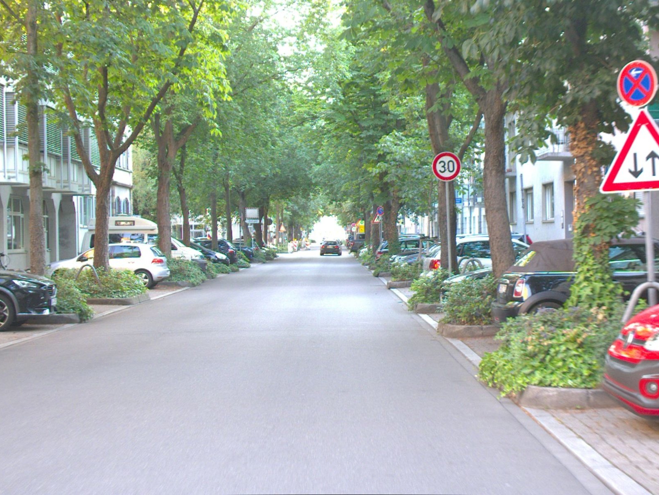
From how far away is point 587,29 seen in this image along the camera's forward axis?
14.2 metres

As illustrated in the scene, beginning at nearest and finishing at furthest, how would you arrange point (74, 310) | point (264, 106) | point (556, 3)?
1. point (556, 3)
2. point (74, 310)
3. point (264, 106)

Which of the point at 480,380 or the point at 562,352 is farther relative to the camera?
the point at 480,380

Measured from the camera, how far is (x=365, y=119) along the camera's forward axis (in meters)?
55.5

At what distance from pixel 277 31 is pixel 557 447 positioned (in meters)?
36.6

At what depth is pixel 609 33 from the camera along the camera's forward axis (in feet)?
47.5

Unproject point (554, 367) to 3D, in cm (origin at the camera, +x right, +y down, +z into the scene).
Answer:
(200, 106, 1253)

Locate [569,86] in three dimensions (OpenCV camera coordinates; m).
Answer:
(2.34, -1.55, 13.73)

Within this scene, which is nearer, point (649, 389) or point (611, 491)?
point (611, 491)

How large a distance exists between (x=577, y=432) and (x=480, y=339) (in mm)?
9645

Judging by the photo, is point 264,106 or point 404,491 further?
point 264,106

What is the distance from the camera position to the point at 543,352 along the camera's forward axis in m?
12.8

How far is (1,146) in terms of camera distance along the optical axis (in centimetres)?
4273

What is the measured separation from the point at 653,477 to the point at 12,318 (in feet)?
58.0

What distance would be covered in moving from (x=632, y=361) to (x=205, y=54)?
24472mm

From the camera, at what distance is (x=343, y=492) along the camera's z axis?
8.31 metres

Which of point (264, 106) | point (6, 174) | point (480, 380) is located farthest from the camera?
point (264, 106)

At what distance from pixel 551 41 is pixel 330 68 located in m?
37.2

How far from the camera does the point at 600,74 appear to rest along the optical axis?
1315cm

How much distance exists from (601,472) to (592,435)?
4.84 ft

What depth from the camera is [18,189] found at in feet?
164

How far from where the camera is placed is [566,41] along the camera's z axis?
13.4m

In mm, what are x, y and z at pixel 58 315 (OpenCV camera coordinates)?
(-5068, 1266, 26442)
